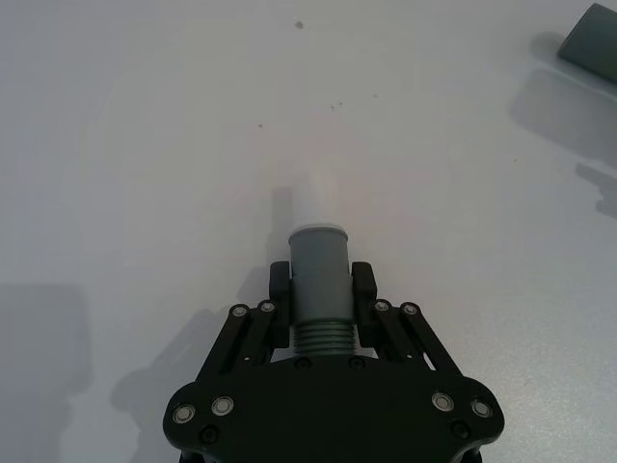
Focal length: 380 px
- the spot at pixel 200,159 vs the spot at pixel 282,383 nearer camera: The spot at pixel 282,383
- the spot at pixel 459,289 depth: 18.6 cm
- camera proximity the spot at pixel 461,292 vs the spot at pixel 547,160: The spot at pixel 461,292
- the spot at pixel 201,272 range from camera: 17.6 cm
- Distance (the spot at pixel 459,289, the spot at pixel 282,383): 11.3 cm
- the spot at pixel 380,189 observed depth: 20.0 cm
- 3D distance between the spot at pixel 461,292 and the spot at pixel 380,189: 6.6 cm
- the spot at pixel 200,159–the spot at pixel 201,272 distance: 6.0 cm
